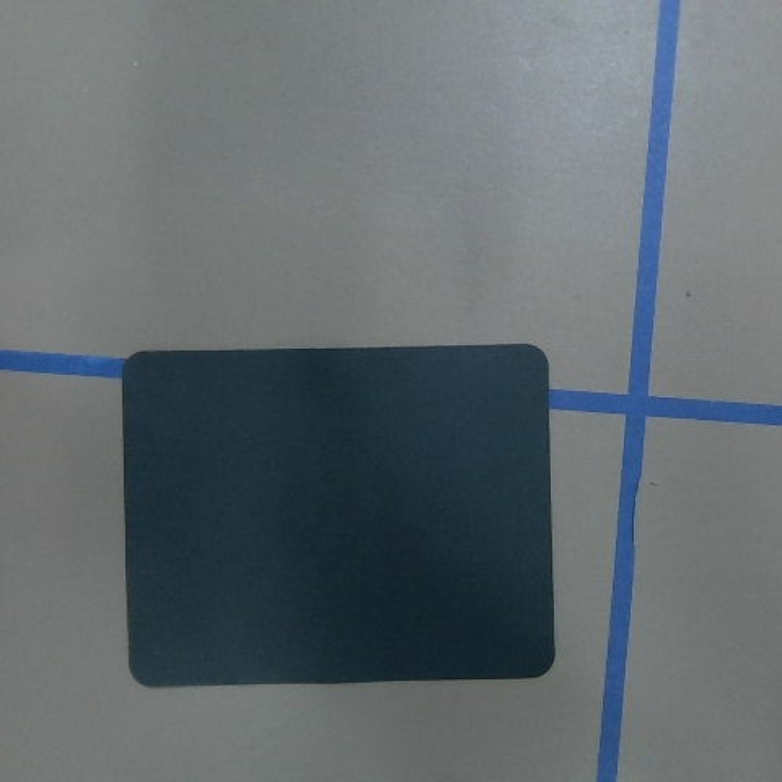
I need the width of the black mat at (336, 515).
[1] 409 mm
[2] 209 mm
[2] 209 mm
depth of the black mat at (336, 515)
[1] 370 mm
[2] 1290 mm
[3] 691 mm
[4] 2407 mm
[1] 370 mm
